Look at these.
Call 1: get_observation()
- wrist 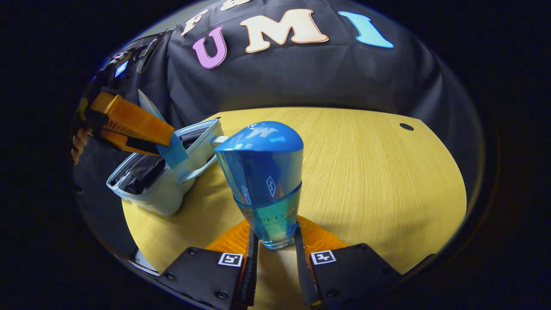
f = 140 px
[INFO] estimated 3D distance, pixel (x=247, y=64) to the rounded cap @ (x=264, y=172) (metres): 0.700
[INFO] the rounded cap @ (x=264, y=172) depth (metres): 0.062
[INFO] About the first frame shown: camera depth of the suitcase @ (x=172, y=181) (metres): 0.194
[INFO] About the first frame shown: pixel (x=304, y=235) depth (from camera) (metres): 0.099
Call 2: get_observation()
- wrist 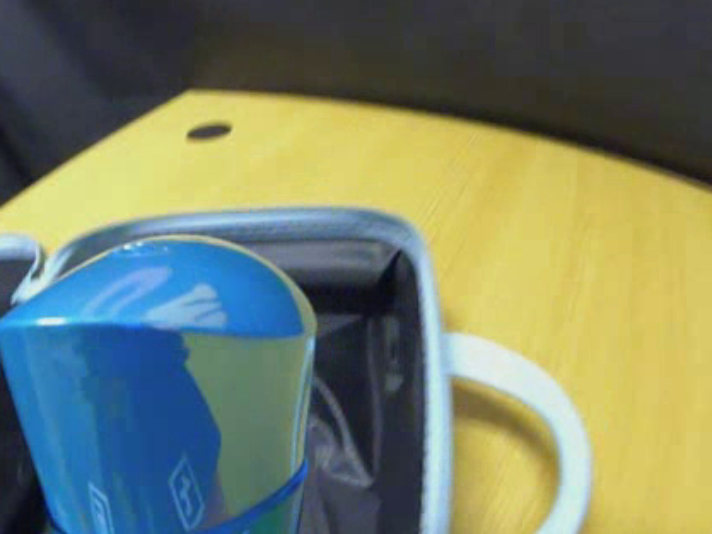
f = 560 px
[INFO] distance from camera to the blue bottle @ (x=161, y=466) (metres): 0.058
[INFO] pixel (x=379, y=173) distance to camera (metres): 0.533
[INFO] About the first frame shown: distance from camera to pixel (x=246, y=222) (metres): 0.123
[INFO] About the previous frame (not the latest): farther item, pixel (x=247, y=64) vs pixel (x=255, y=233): pixel (x=247, y=64)
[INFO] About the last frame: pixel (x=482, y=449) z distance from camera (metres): 0.279
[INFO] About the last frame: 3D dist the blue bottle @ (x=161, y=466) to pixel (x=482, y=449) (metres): 0.254
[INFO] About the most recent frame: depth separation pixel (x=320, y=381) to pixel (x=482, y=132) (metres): 0.325
